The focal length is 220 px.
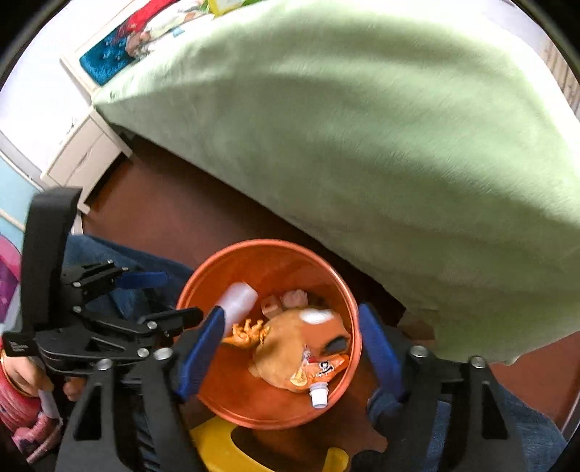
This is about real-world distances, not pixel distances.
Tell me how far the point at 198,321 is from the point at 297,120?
0.161 meters

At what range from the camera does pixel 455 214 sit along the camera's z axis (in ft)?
0.296

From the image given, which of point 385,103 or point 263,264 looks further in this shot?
point 263,264

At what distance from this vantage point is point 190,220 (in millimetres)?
727

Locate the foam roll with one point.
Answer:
(237, 301)

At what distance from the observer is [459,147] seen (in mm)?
69

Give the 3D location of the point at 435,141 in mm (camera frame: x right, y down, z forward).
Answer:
(65, -50, 77)

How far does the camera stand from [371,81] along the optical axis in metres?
0.082

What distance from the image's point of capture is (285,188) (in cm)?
22.8

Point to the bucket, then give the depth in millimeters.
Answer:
(268, 261), 319 millimeters

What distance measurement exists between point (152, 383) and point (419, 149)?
0.473 feet

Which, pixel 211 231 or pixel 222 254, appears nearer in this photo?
pixel 222 254

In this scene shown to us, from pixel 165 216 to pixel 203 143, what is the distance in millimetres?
617

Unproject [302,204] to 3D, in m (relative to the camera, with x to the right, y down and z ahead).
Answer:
(0.011, -0.050, 0.232)

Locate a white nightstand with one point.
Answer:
(83,156)

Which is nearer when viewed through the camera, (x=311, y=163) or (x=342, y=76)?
(x=342, y=76)

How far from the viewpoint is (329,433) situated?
392mm

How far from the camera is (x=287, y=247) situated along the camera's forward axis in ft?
0.856

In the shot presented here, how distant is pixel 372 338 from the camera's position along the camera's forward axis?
0.095 metres

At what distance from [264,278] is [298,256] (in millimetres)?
115
